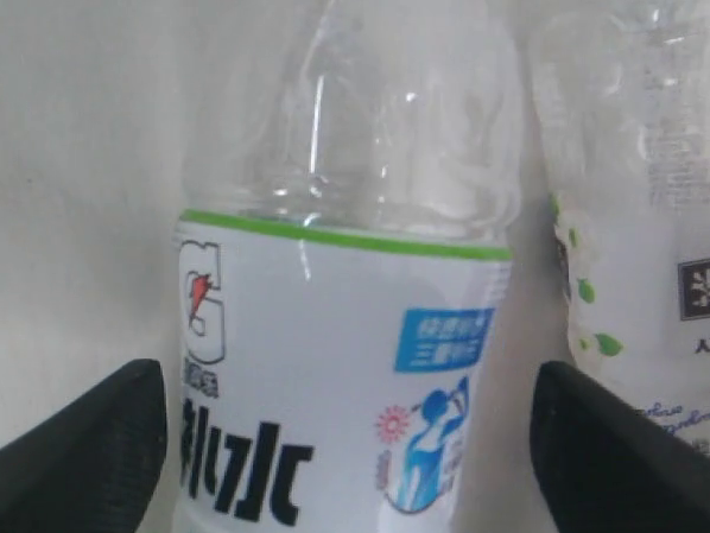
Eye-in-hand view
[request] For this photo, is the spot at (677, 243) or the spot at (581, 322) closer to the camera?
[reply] the spot at (677, 243)
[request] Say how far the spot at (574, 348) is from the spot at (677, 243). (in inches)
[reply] roughly 1.9 inches
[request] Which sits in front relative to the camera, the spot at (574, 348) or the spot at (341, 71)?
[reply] the spot at (341, 71)
